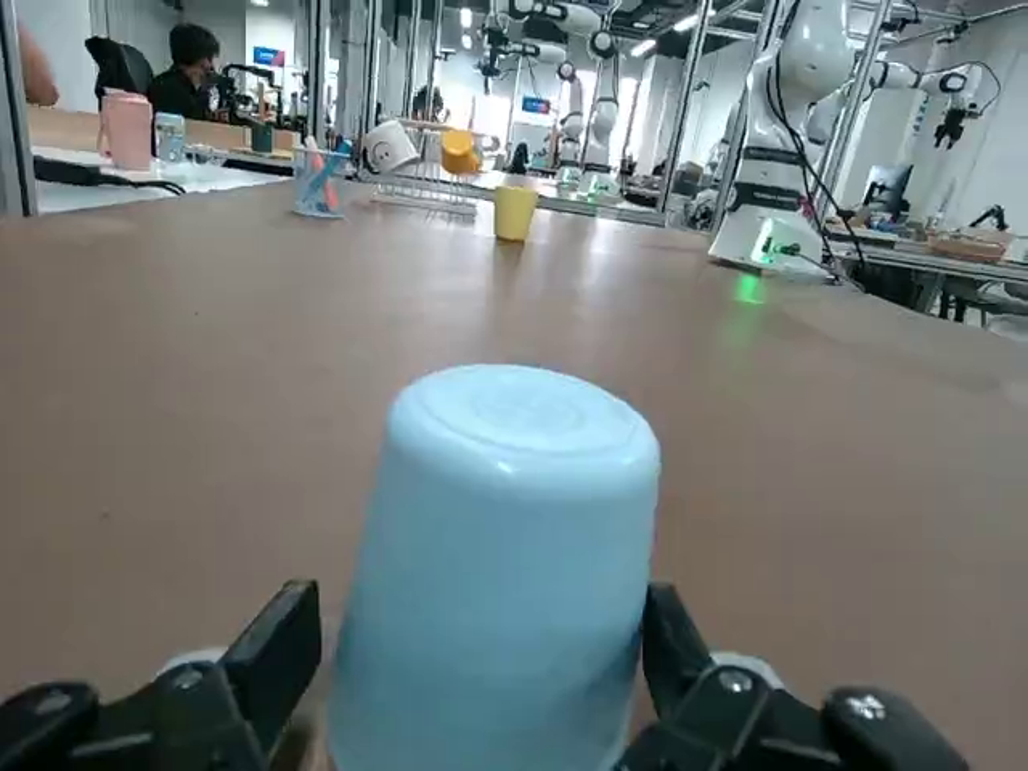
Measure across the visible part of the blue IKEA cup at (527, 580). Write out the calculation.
Actual size: about 5.6 cm
Endpoints: (359, 558), (643, 596)
Apparent size = sqrt((643 - 359)^2 + (596 - 558)^2) = 287 px
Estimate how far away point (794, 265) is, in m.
1.114
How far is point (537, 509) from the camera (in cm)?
10.3
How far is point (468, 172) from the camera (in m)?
1.355
